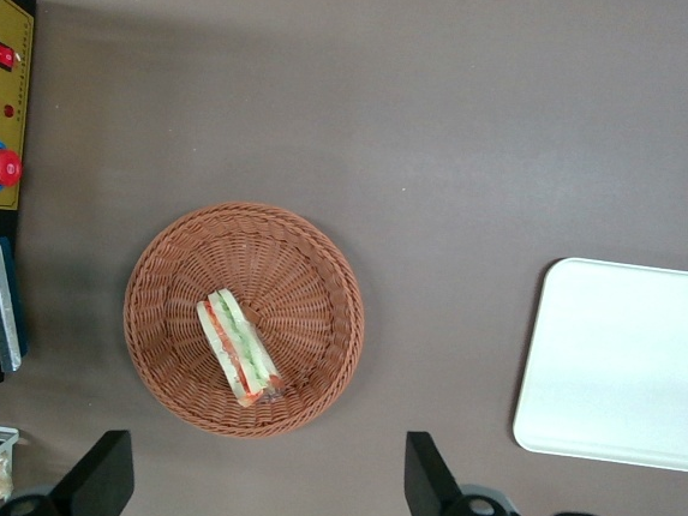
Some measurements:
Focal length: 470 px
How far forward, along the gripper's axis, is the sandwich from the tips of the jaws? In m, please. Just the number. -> 0.362
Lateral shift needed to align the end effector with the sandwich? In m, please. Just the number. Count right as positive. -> -0.063
